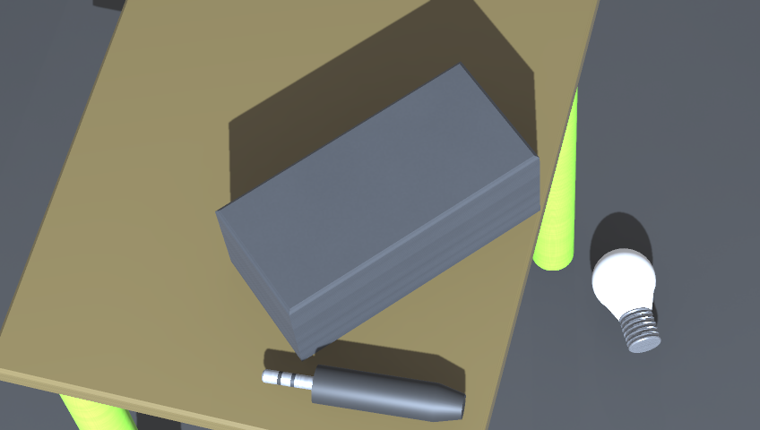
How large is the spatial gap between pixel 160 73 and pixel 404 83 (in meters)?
0.07

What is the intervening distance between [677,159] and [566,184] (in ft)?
0.28

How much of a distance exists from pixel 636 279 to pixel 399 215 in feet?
0.68

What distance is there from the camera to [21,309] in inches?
21.45

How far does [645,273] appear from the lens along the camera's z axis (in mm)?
705

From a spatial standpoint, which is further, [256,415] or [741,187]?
[741,187]

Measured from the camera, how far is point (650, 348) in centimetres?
70.5

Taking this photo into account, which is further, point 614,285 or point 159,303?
point 614,285

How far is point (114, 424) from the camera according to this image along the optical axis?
594mm

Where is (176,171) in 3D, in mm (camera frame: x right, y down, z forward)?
(-56, -12, 560)

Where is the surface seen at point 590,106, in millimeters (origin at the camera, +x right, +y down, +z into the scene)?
(78, -40, 759)

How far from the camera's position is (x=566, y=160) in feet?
2.16

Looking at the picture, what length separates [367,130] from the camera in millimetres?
526

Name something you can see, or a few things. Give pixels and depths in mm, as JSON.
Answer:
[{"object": "plug", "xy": [375, 392], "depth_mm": 516}]

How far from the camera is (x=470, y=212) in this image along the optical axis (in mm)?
520

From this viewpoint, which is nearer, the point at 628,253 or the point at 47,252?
the point at 47,252

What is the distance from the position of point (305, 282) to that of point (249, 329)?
1.43 inches

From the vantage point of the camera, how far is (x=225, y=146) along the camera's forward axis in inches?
22.16
